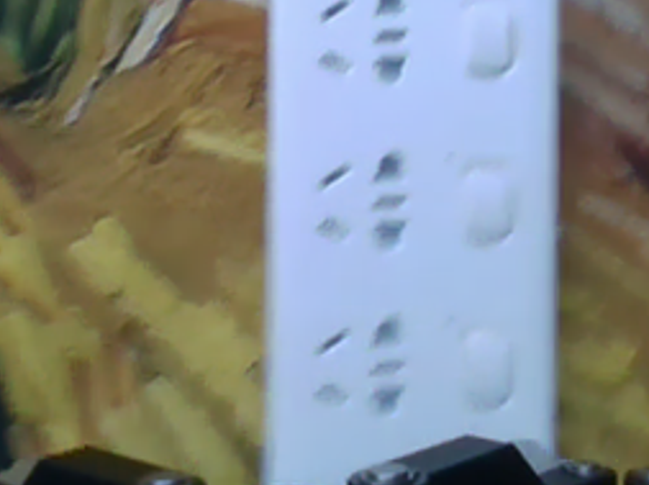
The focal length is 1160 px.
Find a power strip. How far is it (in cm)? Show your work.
Position in the image: (411, 16)
Opposite edges: (270, 188), (554, 193)
Size in the image = sqrt((554 - 270)**2 + (193 - 188)**2) = 284 px
Real size ~ 7.2 cm
Distance from the camera = focal length * real size / size in the image = 1160 * 7.2 / 284 = 29.4 cm
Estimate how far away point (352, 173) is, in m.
0.291
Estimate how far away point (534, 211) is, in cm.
29.4
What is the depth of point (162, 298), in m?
0.318
